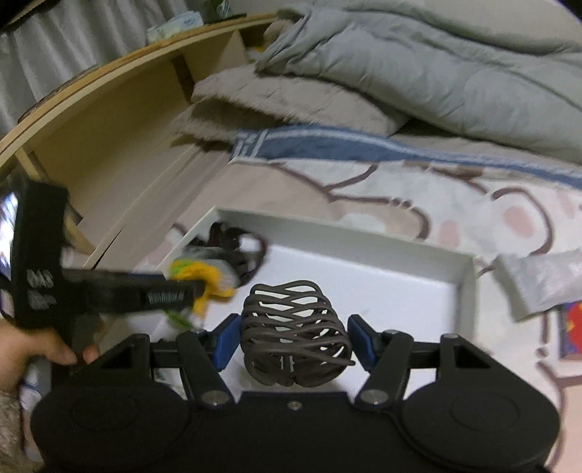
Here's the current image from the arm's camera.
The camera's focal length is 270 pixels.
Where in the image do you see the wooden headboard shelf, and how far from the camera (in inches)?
(108, 120), 22.1 in

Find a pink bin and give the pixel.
The camera can't see the pink bin from here.

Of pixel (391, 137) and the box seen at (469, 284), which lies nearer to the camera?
the box seen at (469, 284)

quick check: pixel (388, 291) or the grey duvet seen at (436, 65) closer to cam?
pixel (388, 291)

